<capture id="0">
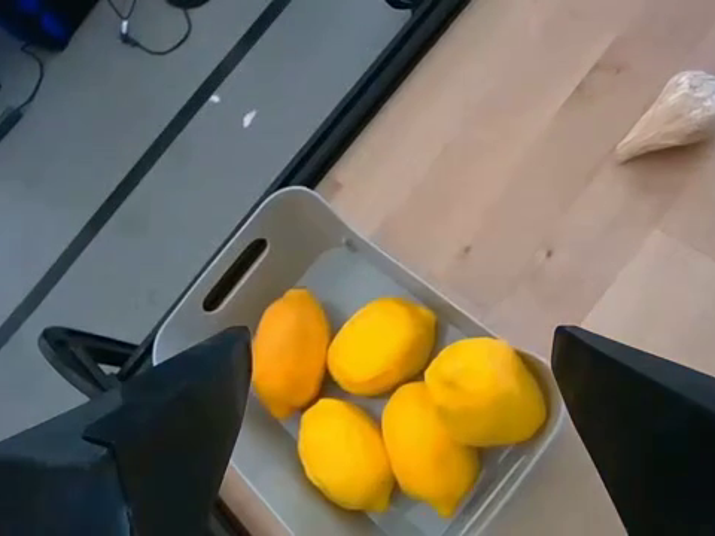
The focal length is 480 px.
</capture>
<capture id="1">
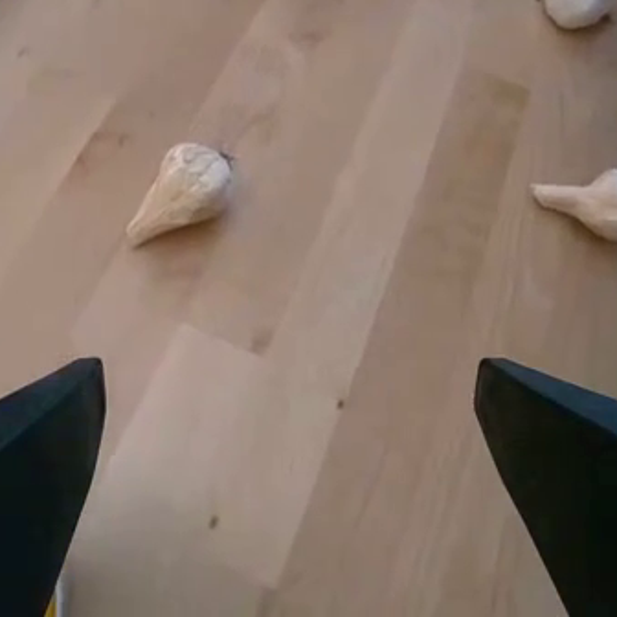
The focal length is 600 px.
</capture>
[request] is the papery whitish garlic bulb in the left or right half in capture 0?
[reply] right
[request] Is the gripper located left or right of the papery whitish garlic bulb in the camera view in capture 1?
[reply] right
